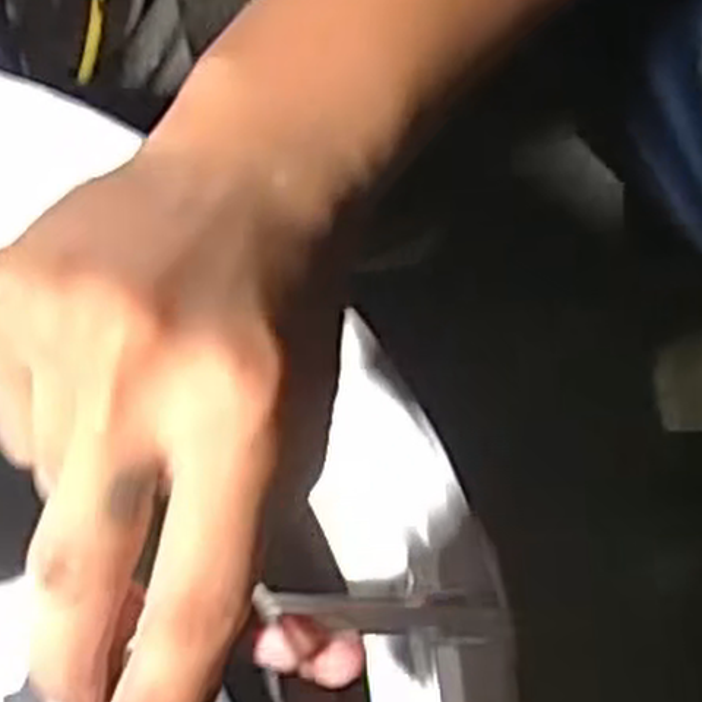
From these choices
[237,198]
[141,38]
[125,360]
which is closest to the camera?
[125,360]

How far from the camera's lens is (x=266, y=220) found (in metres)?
0.27

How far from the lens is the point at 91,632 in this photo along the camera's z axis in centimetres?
24.4

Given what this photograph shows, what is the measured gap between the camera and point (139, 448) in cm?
23.3

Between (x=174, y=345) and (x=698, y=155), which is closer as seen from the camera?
(x=174, y=345)

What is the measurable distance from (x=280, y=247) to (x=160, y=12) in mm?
716

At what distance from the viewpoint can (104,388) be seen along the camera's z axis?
22.8cm

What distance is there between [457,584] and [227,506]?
197 mm

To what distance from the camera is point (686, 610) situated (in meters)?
0.84

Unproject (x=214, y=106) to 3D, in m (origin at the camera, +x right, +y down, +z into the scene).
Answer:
(-0.034, -0.060, 0.289)

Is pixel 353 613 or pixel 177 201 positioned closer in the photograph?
pixel 177 201

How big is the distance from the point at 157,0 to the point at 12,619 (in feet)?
2.04

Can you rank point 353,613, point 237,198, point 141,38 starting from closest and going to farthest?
point 237,198 → point 353,613 → point 141,38

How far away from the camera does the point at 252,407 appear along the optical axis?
0.23 metres

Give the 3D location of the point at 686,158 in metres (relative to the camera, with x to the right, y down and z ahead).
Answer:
(0.125, -0.071, 0.437)

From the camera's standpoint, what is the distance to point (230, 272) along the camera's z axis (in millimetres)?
249

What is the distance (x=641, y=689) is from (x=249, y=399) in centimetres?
67.1

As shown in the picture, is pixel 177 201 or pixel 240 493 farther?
pixel 177 201

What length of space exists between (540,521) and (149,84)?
0.46 metres

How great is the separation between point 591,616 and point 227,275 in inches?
26.06

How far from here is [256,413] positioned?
230mm

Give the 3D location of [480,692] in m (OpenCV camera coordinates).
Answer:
(0.045, 0.120, 0.402)

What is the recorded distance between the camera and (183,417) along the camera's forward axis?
0.757 feet
